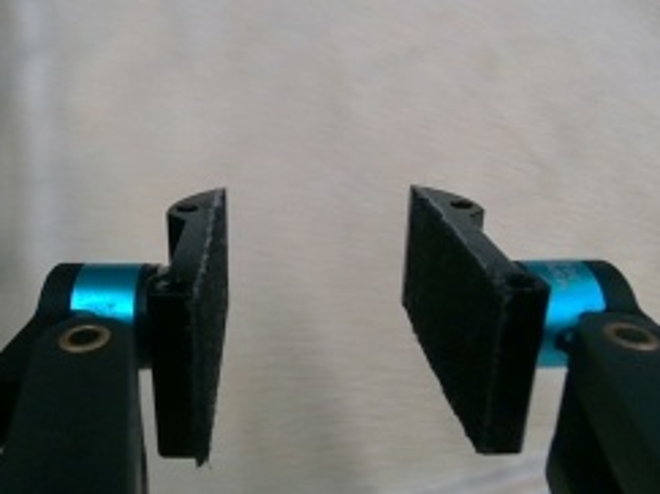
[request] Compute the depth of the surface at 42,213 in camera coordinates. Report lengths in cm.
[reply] 20.5 centimeters.
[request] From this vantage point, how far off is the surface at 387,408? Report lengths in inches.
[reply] 6.9 inches.
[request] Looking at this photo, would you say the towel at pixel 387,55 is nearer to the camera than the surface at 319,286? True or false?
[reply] False.
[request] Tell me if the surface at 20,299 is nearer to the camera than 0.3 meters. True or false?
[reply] True.
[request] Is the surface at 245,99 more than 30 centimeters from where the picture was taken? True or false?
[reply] False.
